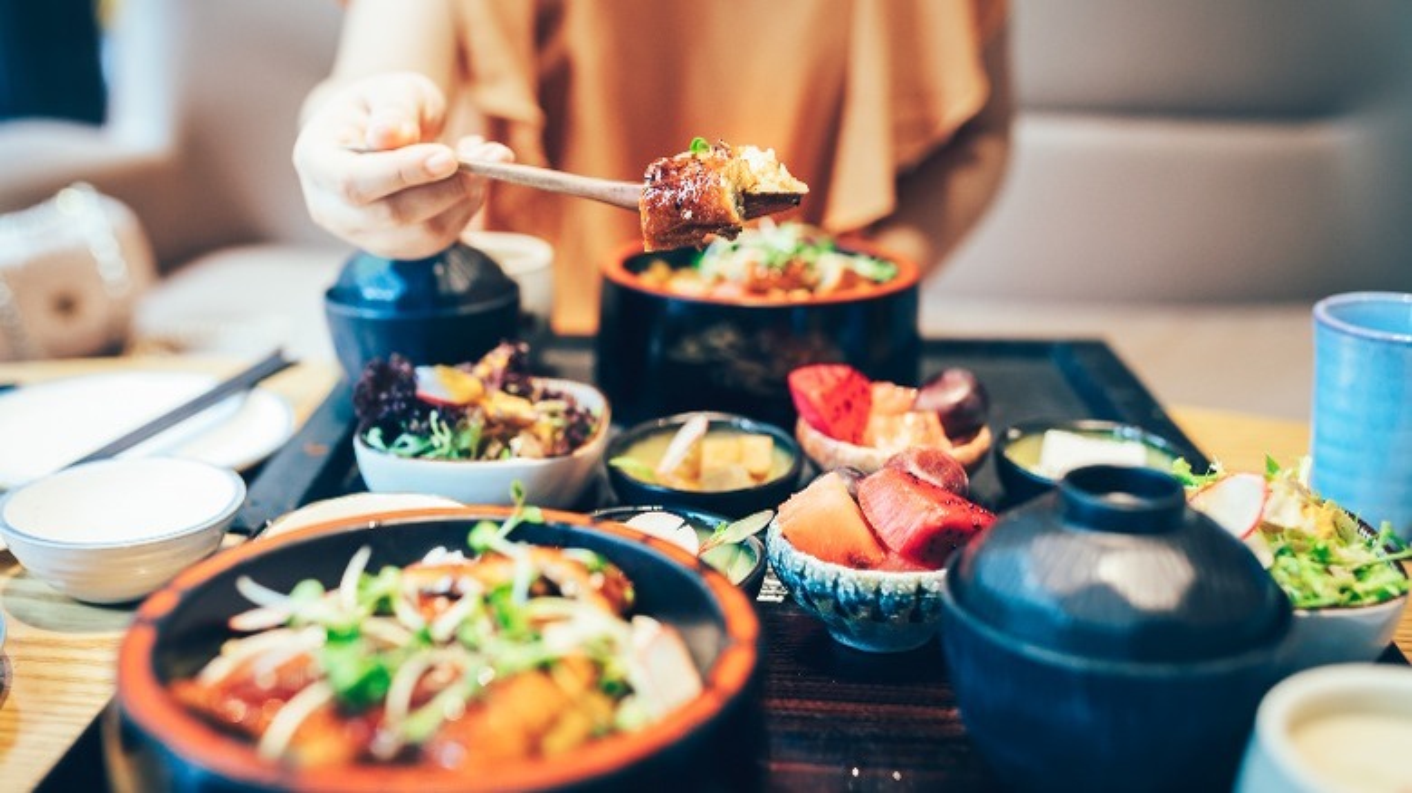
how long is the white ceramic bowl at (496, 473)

10.4 cm

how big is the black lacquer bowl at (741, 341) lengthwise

15.2 cm

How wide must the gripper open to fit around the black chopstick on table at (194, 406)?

0.7 cm

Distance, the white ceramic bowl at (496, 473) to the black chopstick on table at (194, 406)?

19.3 cm

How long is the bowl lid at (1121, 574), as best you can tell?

10.5 cm

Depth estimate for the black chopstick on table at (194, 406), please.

89.3 cm

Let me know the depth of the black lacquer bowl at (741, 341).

88.5 cm

